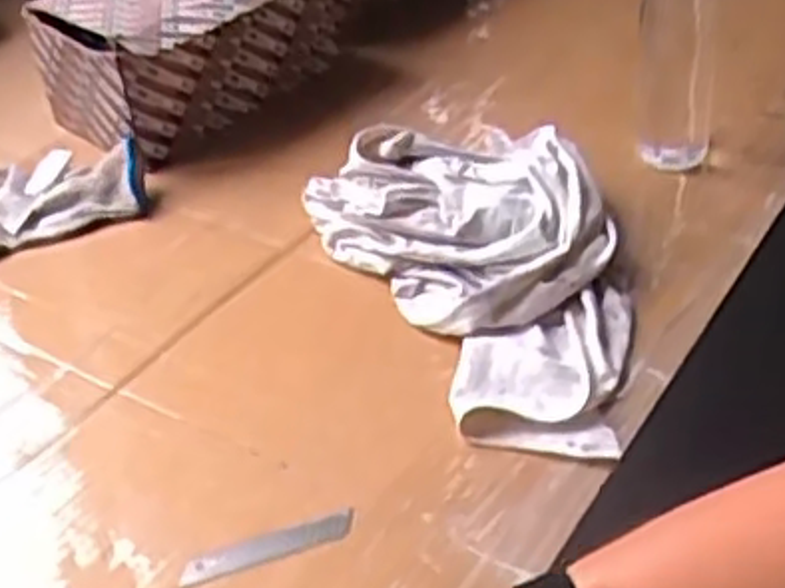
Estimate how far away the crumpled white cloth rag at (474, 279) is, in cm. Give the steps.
Edge pixels: (369, 127), (617, 460)
Real size ~ 27.4 cm
Apparent size = sqrt((617 - 369)**2 + (460 - 127)**2) = 415 px
Focal length ~ 1150 px
Depth = focal length * real size / apparent size = 1150 * 27.4 / 415 = 75.9 cm
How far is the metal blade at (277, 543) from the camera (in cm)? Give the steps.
Edge pixels: (180, 576), (353, 520)
Real size ~ 9.9 cm
Apparent size = sqrt((353 - 180)**2 + (576 - 520)**2) = 182 px
Depth = focal length * real size / apparent size = 1150 * 9.9 / 182 = 62.6 cm
